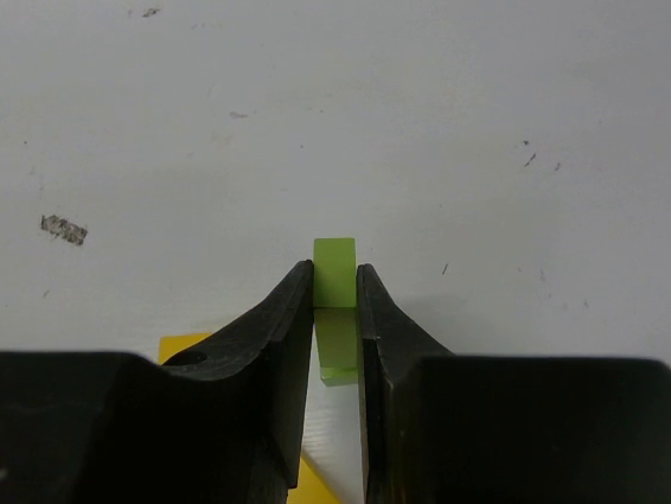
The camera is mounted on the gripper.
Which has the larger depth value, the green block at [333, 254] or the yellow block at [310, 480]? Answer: The yellow block.
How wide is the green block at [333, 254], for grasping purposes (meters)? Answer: 0.012 meters.
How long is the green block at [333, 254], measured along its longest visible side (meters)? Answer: 0.021 meters.
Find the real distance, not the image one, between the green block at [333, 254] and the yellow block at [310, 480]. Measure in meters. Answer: 0.104 meters.
